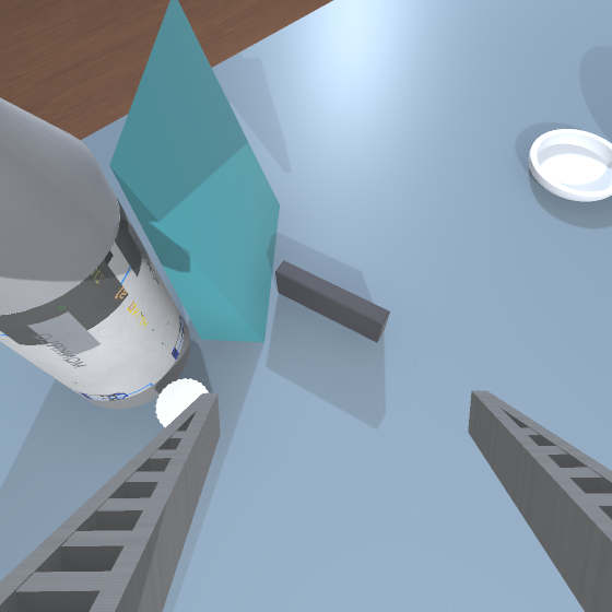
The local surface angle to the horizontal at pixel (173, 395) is 0 degrees.
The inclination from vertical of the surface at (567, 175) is 90 degrees.
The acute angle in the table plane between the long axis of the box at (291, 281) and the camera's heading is 58 degrees.
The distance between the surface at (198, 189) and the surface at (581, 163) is 0.270 metres.
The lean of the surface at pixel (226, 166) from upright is 15 degrees.
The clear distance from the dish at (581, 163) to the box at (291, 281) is 0.153 metres.
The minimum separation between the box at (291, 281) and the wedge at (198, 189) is 0.005 metres.
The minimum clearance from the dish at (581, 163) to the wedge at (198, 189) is 0.172 metres.
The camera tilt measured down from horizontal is 61 degrees.
